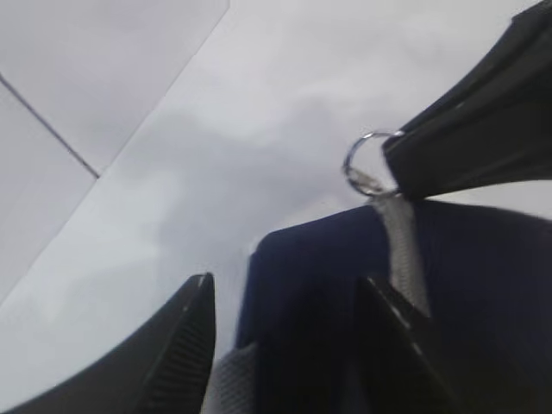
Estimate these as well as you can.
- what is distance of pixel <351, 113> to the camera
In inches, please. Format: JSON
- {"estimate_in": 15.9}
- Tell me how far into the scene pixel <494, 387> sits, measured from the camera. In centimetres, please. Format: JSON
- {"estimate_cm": 6.7}
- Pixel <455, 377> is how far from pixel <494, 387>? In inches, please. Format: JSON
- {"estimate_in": 0.2}
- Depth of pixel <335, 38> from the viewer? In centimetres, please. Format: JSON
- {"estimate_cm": 45.4}
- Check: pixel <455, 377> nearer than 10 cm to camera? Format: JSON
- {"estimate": true}
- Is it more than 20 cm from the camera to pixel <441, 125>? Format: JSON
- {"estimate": false}
